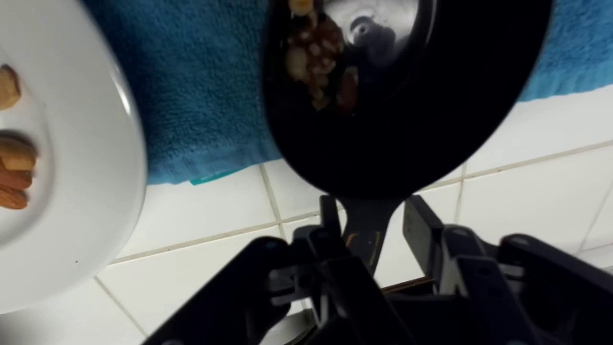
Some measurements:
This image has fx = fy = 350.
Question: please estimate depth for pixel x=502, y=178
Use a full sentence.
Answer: Pixel x=502, y=178 lies at roughly 8.2 inches from the camera.

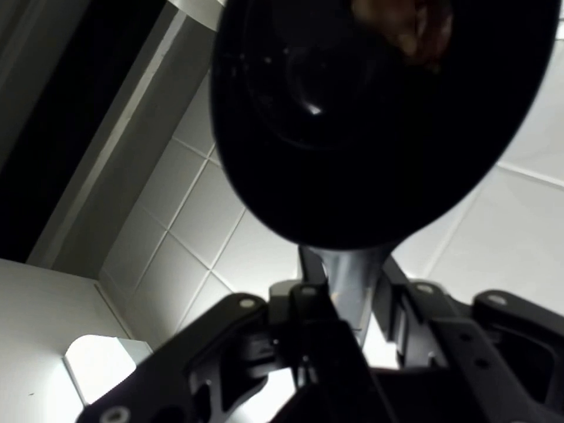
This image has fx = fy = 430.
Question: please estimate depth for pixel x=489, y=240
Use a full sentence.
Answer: Pixel x=489, y=240 lies at roughly 12.9 inches from the camera.

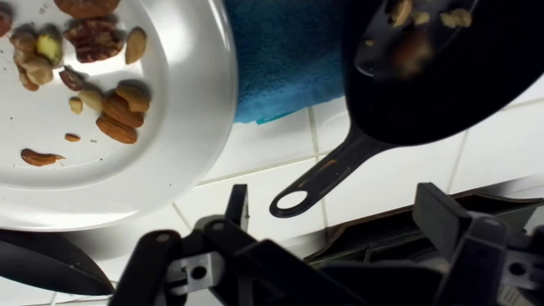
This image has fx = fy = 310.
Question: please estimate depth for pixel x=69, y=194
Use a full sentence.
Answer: Pixel x=69, y=194 lies at roughly 7.3 inches from the camera.

